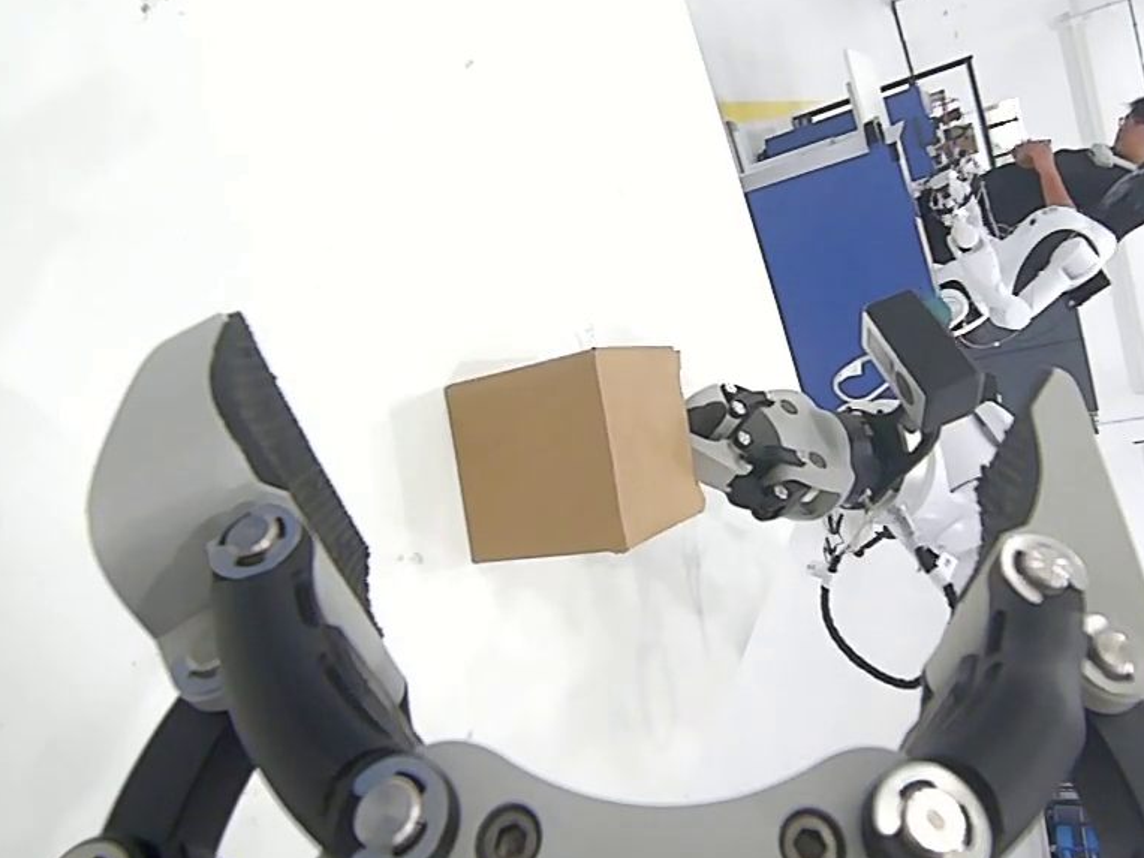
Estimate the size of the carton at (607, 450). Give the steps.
True size ~ 10.6 cm
Opposite edges: (460, 474), (688, 437)
Apparent size = sqrt((688 - 460)**2 + (474 - 437)**2) = 231 px
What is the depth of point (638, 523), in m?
0.30
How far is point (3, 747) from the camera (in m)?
0.16
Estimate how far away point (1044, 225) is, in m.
2.39
